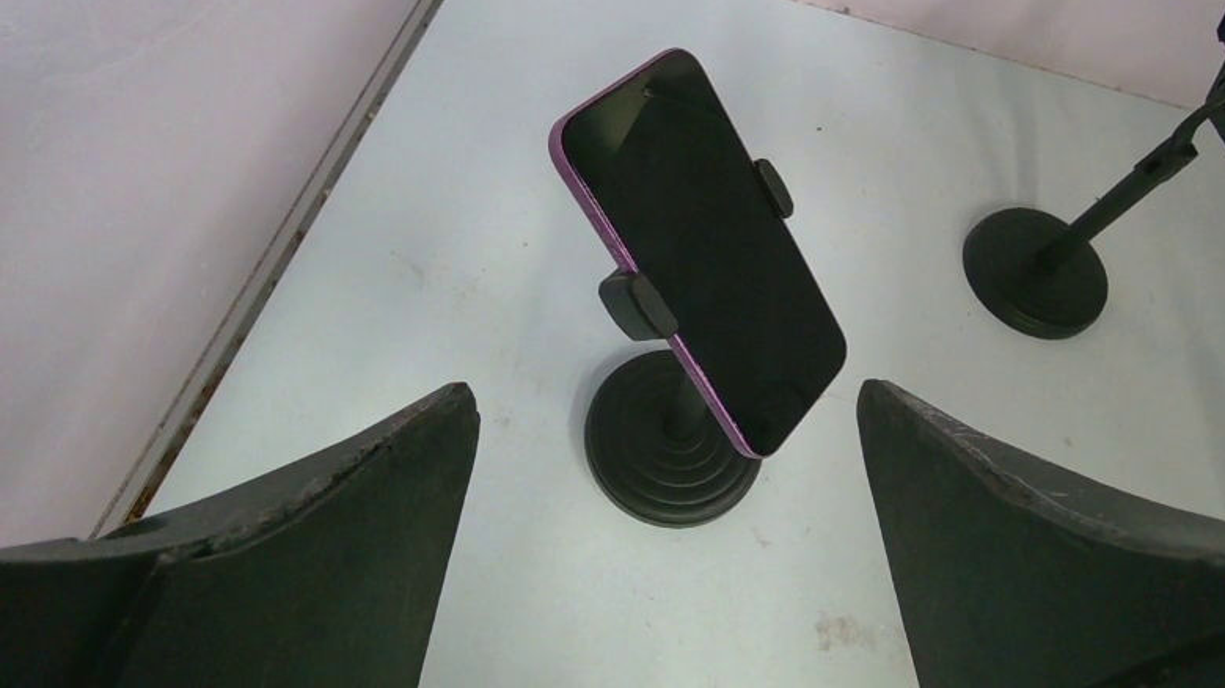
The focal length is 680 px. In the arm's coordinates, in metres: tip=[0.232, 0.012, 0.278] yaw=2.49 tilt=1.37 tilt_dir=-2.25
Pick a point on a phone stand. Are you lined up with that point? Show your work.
Phone stand: pixel (672, 472)
Spot straight below the gripper: (607, 563)
Offset right in the image ≈ 0.037 m
Offset up in the image ≈ 0.051 m
Image right, in the arm's axes = (cos(yaw), sin(yaw)) = (cos(2.49), sin(2.49)) = (-0.795, 0.606)
Image up, in the arm's axes = (-sin(yaw), cos(yaw)) = (-0.606, -0.795)
Move = offset right · image right + offset up · image up = 0.037 · (-0.795, 0.606) + 0.051 · (-0.606, -0.795) = (-0.060, -0.018) m
New position = tip + move = (0.232, 0.012) + (-0.060, -0.018) = (0.172, -0.006) m
Length of the move = √((-0.060)² + (-0.018)²) = 0.063 m
Lined up (within 0.02 m)? 0.063 ≥ 0.02, so no
